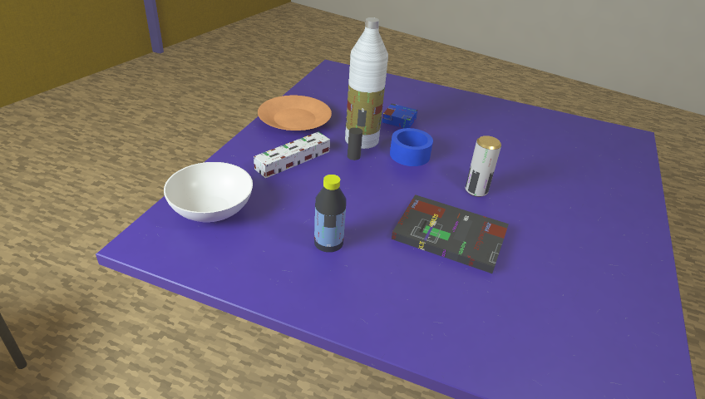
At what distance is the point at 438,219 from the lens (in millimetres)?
1072

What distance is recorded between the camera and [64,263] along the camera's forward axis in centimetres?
203.7

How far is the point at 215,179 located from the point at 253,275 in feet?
0.934

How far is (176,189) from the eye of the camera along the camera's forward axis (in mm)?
1075

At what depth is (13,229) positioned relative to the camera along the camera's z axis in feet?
7.136

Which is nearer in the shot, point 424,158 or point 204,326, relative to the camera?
point 424,158

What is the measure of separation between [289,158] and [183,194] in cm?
25.4

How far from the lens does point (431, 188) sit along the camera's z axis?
1.193 m

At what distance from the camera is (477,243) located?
102.2cm

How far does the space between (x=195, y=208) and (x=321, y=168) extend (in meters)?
0.309

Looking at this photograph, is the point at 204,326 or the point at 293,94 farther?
the point at 204,326

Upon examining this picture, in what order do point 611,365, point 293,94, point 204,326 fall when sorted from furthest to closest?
point 204,326 → point 293,94 → point 611,365

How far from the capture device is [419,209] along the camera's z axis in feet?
3.599

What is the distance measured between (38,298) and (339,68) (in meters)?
1.376

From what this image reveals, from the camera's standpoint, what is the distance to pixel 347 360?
1.771 metres

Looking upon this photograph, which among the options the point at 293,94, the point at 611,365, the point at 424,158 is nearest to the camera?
the point at 611,365

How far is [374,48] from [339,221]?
1.436 feet

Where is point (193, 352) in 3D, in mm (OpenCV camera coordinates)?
(-541, 518, 1757)

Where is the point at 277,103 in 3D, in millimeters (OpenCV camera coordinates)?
(-210, -267, 1441)

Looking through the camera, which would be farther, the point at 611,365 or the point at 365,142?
the point at 365,142

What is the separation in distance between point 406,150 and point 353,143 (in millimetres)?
128

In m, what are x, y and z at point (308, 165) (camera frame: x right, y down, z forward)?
(-0.104, -0.082, 1.236)

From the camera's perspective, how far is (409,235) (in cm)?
102.7
